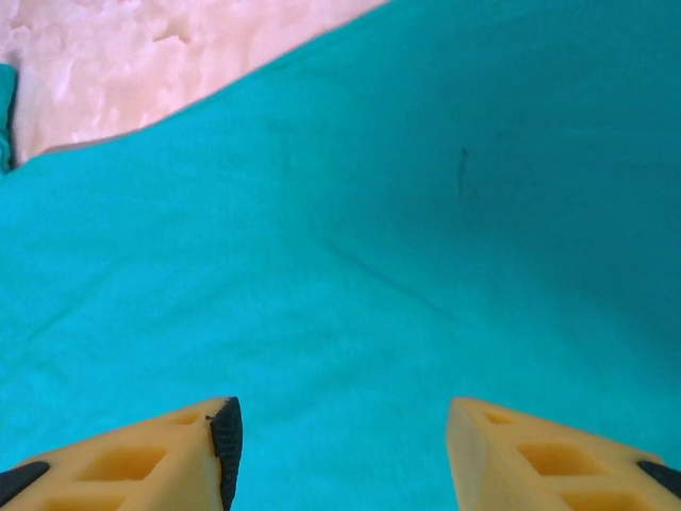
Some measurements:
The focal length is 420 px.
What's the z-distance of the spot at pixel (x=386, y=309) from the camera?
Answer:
0.147 meters.
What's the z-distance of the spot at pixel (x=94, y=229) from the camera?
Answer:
0.229 meters.
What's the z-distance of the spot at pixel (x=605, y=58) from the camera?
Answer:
0.124 meters.
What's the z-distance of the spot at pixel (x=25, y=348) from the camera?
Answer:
0.252 meters.
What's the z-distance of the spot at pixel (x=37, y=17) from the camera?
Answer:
0.275 meters.
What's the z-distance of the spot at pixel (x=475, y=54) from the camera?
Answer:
0.141 meters.
